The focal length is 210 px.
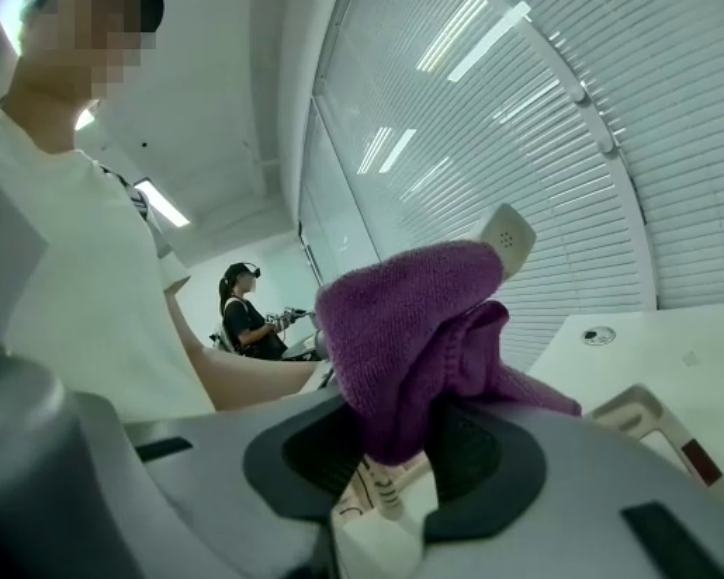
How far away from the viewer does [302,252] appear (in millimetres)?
4083

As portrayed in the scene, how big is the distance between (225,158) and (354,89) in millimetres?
2731

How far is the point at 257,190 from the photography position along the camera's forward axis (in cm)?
350.0

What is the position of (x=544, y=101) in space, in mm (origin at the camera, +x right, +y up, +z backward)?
(362, 387, -240)

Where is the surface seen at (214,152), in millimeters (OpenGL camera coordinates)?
(-2068, 1791, -2308)

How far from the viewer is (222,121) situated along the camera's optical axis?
1913 millimetres

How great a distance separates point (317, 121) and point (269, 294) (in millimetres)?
3159

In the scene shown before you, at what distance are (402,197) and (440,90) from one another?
16.89 inches

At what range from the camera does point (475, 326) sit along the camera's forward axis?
83 millimetres

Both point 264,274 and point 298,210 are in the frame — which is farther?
point 264,274

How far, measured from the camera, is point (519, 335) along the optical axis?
1.801ft

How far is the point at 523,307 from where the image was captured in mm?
506

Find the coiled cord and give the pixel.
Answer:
[380,486]

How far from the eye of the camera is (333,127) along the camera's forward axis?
3.628 ft

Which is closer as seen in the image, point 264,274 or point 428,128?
point 428,128

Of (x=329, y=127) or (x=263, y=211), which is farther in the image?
(x=263, y=211)

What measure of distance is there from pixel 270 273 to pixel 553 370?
4.134 metres

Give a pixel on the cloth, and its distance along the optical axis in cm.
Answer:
(415, 328), 7.6 cm

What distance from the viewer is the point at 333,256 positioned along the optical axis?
2142 millimetres
